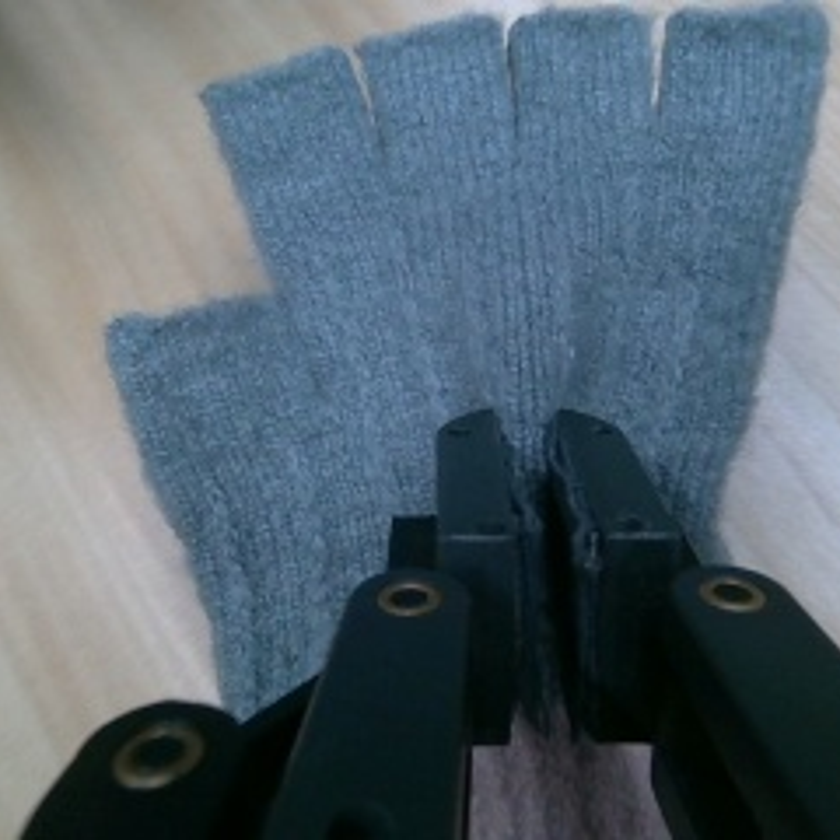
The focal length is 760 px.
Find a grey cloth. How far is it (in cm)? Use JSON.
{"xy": [523, 222], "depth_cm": 10.4}
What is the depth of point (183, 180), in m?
0.167
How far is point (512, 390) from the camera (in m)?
0.102
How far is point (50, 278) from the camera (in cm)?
16.4
